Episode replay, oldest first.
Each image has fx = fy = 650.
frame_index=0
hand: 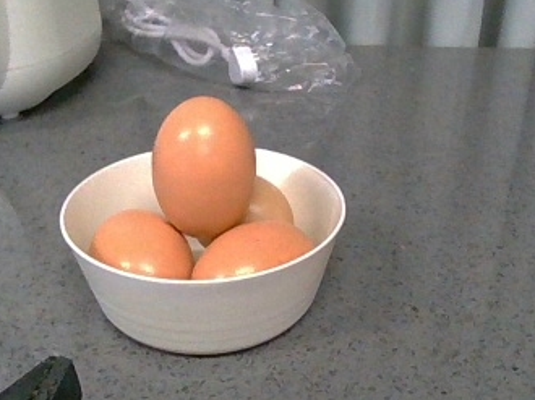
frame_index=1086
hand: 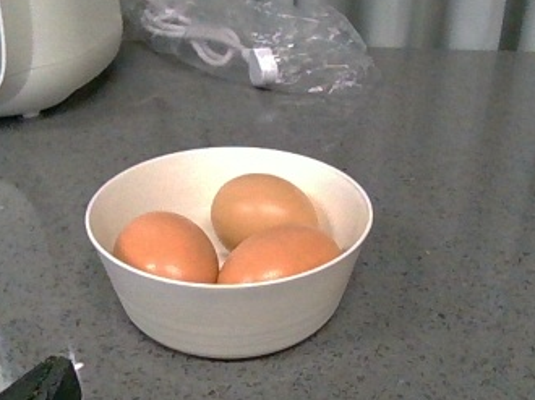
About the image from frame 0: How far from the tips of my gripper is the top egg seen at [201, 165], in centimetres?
16.3
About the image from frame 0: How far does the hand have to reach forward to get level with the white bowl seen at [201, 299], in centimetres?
10.9
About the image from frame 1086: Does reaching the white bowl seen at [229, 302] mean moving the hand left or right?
left
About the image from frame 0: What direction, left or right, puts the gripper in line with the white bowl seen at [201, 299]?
left
